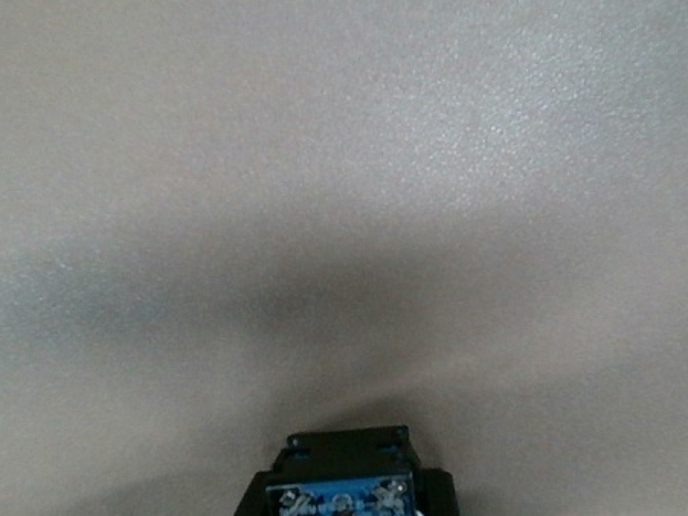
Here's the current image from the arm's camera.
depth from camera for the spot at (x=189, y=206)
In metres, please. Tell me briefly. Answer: The spot at (x=189, y=206) lies at roughly 0.152 m from the camera.
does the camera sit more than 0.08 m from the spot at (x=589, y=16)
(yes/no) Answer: Yes
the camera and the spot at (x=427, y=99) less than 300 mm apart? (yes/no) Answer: Yes
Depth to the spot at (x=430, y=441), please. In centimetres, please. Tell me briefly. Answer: From the lens, the spot at (x=430, y=441) is about 15.2 cm away.
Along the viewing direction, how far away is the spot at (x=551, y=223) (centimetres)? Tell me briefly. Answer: Relative to the camera, the spot at (x=551, y=223) sits at a depth of 14.3 cm.
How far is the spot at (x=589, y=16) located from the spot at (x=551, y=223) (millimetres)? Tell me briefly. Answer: The estimated distance from the spot at (x=551, y=223) to the spot at (x=589, y=16) is 49 mm.
